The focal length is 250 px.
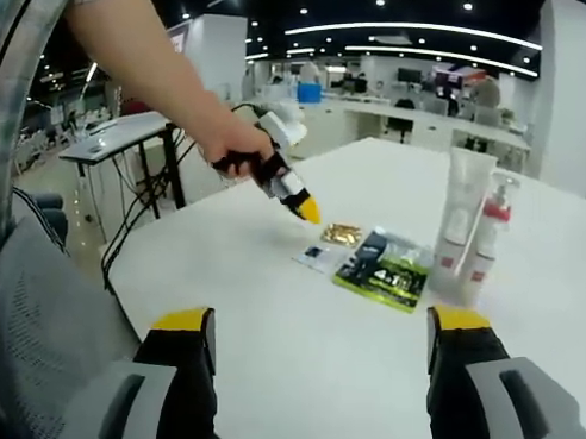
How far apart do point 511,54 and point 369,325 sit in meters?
6.466

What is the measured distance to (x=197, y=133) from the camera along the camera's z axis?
0.294 meters

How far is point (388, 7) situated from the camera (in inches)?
122.47

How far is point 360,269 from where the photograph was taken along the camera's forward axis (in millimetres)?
353

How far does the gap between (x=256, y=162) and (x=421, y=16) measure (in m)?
5.157

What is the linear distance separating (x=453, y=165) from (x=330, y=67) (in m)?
6.013

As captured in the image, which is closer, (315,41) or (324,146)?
(324,146)

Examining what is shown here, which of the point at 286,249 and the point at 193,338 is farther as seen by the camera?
the point at 286,249

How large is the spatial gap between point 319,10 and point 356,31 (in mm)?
1151

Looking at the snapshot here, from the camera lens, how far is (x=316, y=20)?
4165mm

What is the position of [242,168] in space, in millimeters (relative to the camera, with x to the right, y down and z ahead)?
(-74, -73, 356)

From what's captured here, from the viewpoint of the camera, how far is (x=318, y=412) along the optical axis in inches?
7.19

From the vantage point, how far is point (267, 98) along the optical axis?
3461 mm

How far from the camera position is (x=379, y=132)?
3.323 meters

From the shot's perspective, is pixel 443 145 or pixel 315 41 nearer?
pixel 443 145

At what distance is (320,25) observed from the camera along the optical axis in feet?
14.131

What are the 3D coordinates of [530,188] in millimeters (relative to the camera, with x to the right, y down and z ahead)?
(860, -94, 609)
